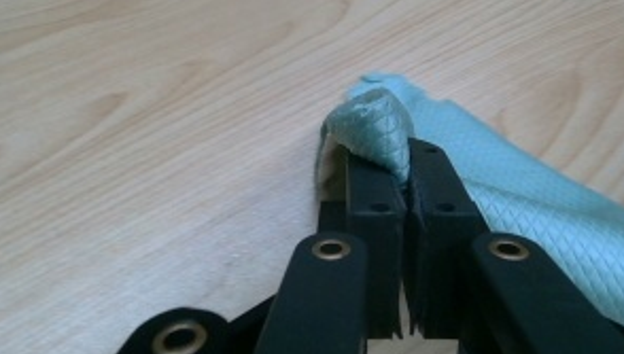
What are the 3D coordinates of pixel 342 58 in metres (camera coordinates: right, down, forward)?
(0.015, -0.056, 0.212)

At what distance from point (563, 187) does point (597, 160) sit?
3.7 centimetres

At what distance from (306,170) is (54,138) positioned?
101 millimetres

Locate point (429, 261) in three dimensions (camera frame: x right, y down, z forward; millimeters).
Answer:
(20, 14, 77)

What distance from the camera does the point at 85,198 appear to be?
0.18 metres

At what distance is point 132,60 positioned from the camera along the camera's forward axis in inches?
8.24

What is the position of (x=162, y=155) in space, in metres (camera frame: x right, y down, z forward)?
(-0.058, -0.009, 0.185)

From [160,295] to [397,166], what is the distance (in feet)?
0.33

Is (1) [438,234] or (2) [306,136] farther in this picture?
(2) [306,136]

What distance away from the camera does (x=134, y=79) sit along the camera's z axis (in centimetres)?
20.4

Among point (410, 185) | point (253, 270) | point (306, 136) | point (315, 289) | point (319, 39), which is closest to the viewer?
point (315, 289)

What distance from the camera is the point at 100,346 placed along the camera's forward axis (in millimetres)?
151

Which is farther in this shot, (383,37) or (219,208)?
(383,37)

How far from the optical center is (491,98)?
7.93 inches

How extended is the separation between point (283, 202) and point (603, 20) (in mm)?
197

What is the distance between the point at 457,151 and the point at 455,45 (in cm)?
7.1

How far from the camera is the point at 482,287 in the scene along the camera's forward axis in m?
0.07

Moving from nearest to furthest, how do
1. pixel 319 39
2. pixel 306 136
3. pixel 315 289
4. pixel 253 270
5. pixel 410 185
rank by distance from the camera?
pixel 315 289 → pixel 410 185 → pixel 253 270 → pixel 306 136 → pixel 319 39

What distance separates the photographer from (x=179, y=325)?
0.06 meters

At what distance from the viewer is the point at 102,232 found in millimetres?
169

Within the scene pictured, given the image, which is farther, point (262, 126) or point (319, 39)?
point (319, 39)

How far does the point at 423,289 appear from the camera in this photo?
0.08 m

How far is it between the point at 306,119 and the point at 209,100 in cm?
4.3
